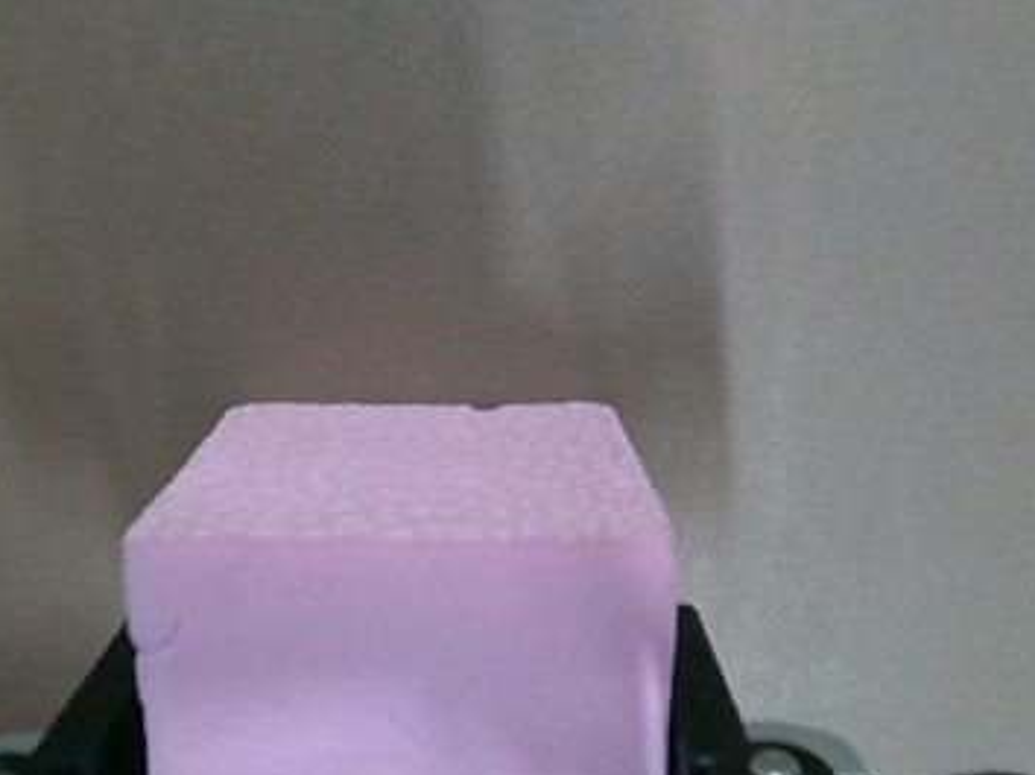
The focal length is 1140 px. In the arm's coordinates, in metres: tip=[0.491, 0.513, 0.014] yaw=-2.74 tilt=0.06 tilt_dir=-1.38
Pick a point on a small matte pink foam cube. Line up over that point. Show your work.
Small matte pink foam cube: at (402, 653)
Going straight down, the gripper lands at: (414, 647)
Gap right in the image ≈ 0.001 m
Gap up in the image ≈ 0.020 m
Image right, in the arm's axes = (cos(yaw), sin(yaw)) = (cos(-2.74), sin(-2.74)) = (-0.920, -0.391)
Image up, in the arm's axes = (-sin(yaw), cos(yaw)) = (0.391, -0.920)
Move = gap right * image right + gap up * image up = 0.001 * (-0.920, -0.391) + 0.020 * (0.391, -0.920) = (0.007, -0.019) m
Target = tip + move = (0.491, 0.513) + (0.007, -0.019) = (0.498, 0.494) m
Length of the move = sqrt(0.007^2 + (-0.019)^2) = 0.02025 m
Lined up before moving (within 0.02 m)? 0.02025 >= 0.02, so no
